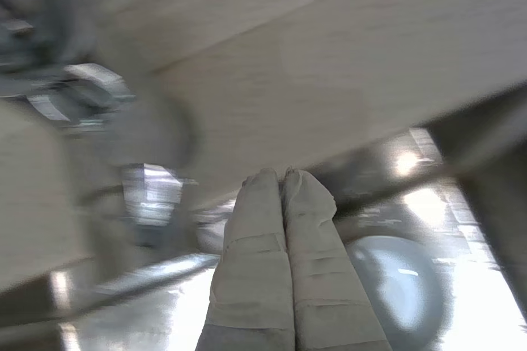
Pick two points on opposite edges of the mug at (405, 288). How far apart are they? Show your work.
Physical size ≈ 11.4 cm
Edge pixels: (380, 235), (430, 342)
Apparent size = √((430 - 380)² + (342 - 235)²) = 118 px
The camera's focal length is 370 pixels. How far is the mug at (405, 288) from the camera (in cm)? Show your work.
Depth = focal length · physical size / apparent size = 370 · 11.4 / 118 = 35.7 cm
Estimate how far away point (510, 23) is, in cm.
19.9
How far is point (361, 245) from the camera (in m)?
0.373
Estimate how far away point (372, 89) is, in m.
0.209
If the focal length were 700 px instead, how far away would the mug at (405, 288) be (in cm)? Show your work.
Depth = focal length · physical size / apparent size = 700 · 11.4 / 118 = 67.6 cm
